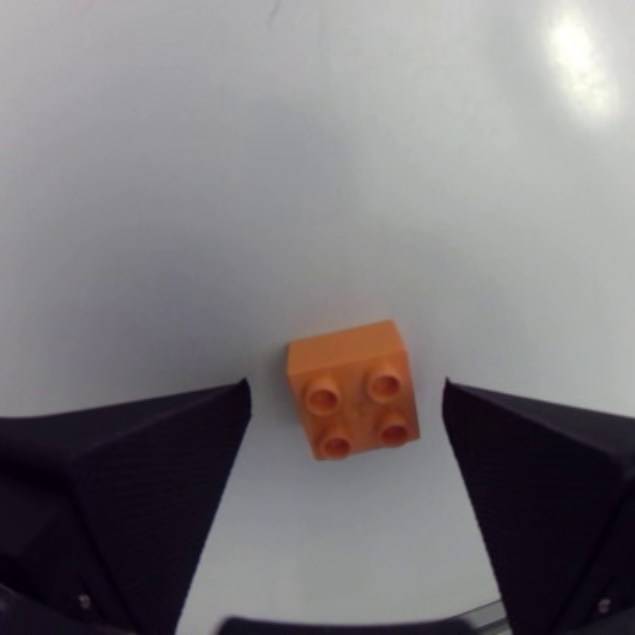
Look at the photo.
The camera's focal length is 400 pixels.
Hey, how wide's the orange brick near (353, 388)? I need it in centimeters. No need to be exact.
Best guess: 3 cm.
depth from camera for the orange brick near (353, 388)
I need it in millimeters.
I'd say 102 mm.
